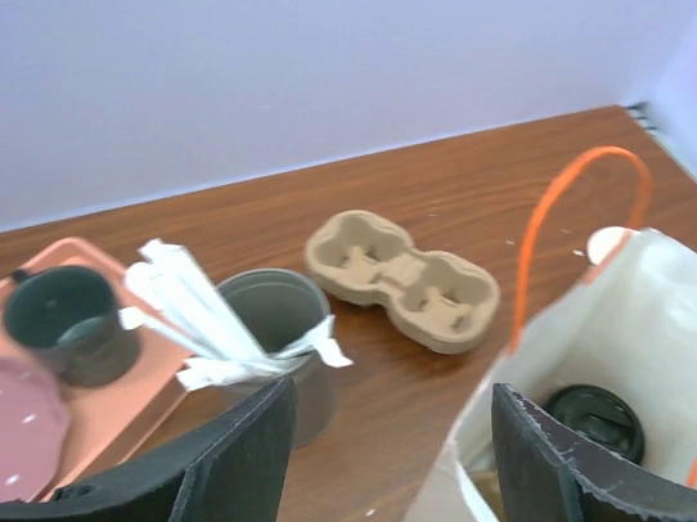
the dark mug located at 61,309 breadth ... 8.9 cm
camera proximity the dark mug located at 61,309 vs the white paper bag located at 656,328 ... The white paper bag
